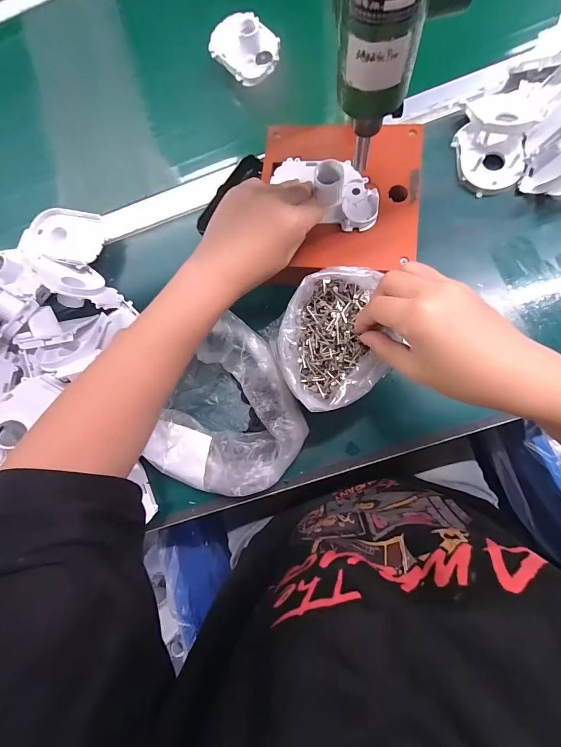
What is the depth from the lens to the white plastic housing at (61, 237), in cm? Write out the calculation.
Edges: (24, 231), (102, 248)
Actual size across the view ~ 9.8 cm
Apparent size = sqrt((102 - 24)**2 + (248 - 231)**2) = 80 px
Focal length ~ 340 px
Distance = focal length * actual size / apparent size = 340 * 9.8 / 80 = 41.7 cm
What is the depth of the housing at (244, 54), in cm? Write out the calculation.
Edges: (220, 22), (271, 73)
Actual size across the view ~ 8.8 cm
Apparent size = sqrt((271 - 220)**2 + (73 - 22)**2) = 72 px
Distance = focal length * actual size / apparent size = 340 * 8.8 / 72 = 41.6 cm
